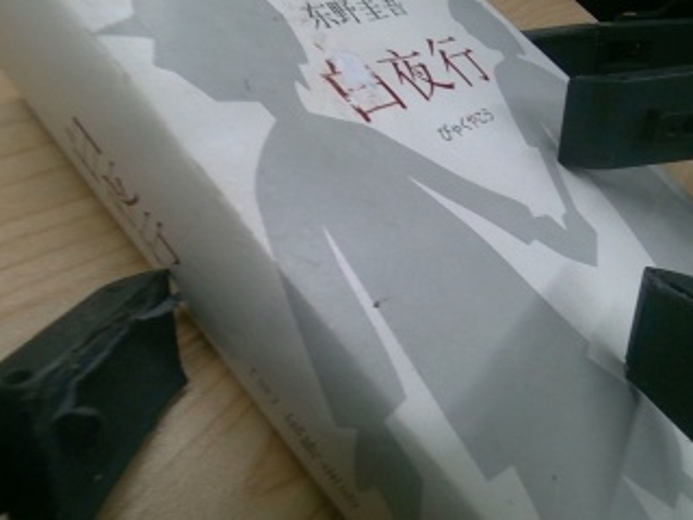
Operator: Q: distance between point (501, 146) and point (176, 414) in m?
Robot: 0.093 m
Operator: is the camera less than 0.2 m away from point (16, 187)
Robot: Yes
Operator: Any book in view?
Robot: Yes
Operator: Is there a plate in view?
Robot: No
